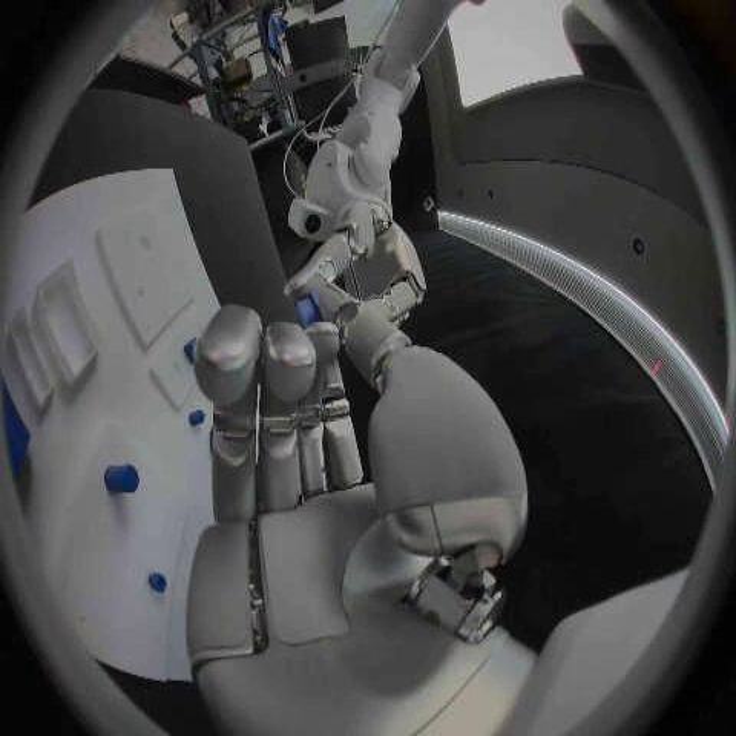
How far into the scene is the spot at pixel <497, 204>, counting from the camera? 1.362 m
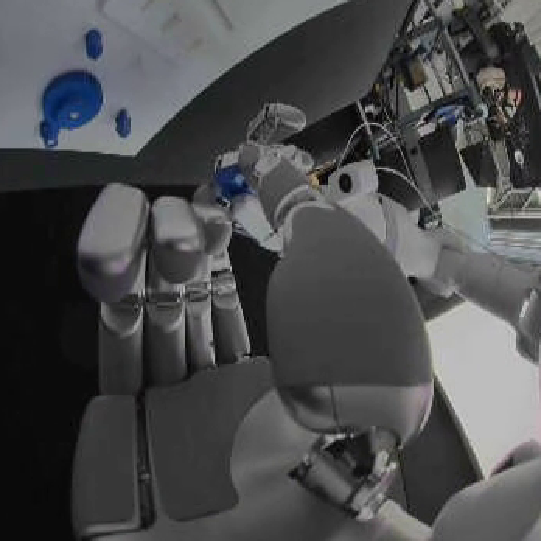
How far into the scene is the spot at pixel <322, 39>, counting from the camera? 0.221 m
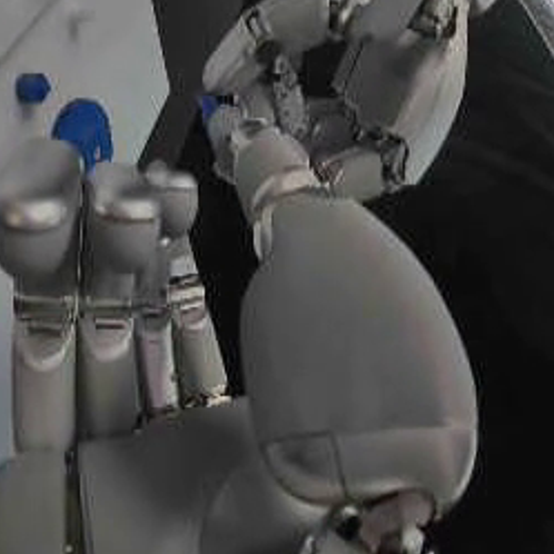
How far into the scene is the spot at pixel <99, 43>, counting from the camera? 0.162 m
